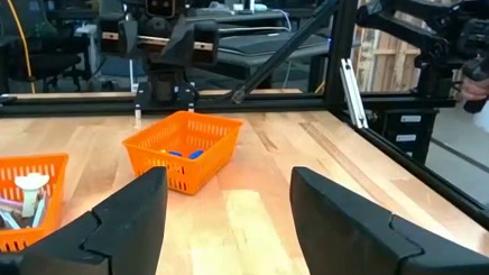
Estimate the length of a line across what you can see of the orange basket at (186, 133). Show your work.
Physical size ~ 14.0 cm
Edge pixels: (135, 134), (228, 161)
Apparent size = sqrt((228 - 135)**2 + (161 - 134)**2) = 97 px
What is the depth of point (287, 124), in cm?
72.1
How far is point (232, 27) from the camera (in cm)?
135.2
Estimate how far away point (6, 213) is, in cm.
36.6
